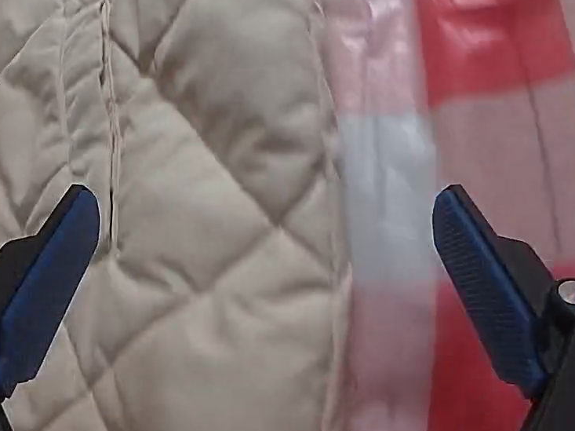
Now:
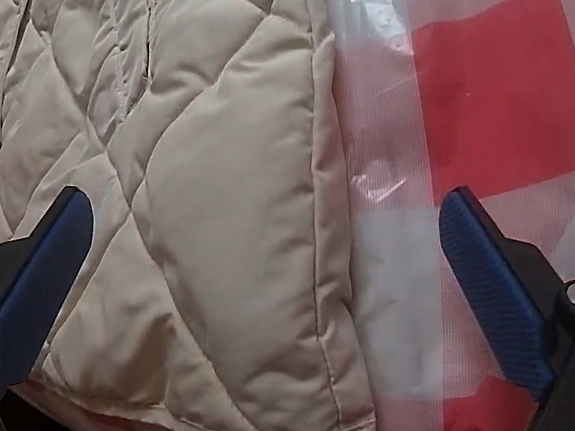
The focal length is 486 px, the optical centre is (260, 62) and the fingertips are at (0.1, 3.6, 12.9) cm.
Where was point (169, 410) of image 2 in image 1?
out of view
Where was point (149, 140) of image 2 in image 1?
[117, 333]
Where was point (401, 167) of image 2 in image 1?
[400, 412]
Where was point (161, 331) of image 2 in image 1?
out of view
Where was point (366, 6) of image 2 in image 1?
[391, 234]
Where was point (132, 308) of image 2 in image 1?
out of view
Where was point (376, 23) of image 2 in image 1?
[400, 258]
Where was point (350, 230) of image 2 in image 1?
out of view
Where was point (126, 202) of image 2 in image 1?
[84, 381]
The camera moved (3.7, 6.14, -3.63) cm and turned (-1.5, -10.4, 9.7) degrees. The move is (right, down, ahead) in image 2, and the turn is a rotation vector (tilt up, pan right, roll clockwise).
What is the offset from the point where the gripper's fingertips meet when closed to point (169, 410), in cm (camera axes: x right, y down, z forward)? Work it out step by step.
In image 1: out of view, so can't triangulate
Depth by eye ≈ 13.6 cm
Right of the camera ≈ -3.2 cm
Down from the camera ≈ 12.2 cm
From the fingertips = (right, down, depth) - fingertips = (-3.2, 12.2, 13.6) - (0.1, 3.6, 12.9) = (-3.3, 8.6, 0.7) cm
Between the fingers? no
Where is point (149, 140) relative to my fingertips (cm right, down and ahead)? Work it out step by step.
In image 1: (117, 333)
Lens distortion: too large to triangulate
Depth by eye ≈ 18.3 cm
Right of the camera = (x - centre x) * depth / focal length = (149 - 260) * 18.3 / 486 = -4.2 cm
Down from the camera = (y - centre y) * depth / focal length = (140 - 62) * 18.3 / 486 = 2.9 cm
From the fingertips = (right, down, depth) - fingertips = (-4.2, 2.9, 18.3) - (0.1, 3.6, 12.9) = (-4.3, -0.7, 5.4) cm
Between the fingers? no
